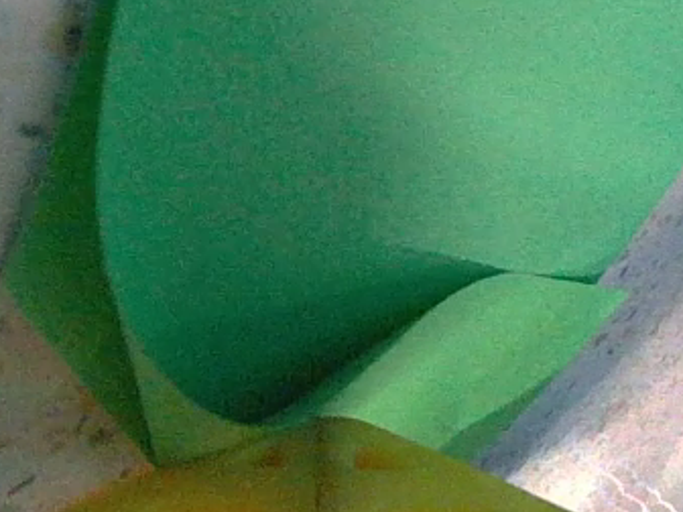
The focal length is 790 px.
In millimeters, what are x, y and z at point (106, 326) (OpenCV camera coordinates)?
(-18, 5, 61)

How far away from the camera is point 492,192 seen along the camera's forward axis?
8.8 centimetres

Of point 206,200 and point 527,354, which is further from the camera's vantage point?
point 527,354

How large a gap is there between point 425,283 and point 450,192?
0.013m

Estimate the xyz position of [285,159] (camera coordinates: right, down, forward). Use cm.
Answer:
(-0.5, -0.8, 6.3)

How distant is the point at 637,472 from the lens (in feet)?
0.932

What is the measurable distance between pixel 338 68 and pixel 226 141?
1.1 cm

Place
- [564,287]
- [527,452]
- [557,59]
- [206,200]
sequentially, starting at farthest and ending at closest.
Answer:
1. [527,452]
2. [564,287]
3. [557,59]
4. [206,200]

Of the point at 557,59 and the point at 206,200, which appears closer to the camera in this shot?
the point at 206,200

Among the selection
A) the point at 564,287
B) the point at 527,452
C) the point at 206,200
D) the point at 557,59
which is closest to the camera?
the point at 206,200

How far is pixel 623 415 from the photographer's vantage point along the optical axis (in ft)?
0.698

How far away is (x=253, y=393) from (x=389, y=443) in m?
0.015

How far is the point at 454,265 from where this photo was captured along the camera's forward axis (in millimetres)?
92

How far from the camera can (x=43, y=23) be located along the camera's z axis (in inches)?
1.70

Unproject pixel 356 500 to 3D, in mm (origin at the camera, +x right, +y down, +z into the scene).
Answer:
(1, 21, 72)

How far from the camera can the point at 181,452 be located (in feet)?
0.253

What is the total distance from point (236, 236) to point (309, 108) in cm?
1.2

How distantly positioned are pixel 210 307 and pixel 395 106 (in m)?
0.023

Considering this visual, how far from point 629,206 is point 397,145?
58mm

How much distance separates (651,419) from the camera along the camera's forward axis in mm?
243

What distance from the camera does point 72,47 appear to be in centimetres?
4.5

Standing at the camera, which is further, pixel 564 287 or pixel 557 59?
pixel 564 287

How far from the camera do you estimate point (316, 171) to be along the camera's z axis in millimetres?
67
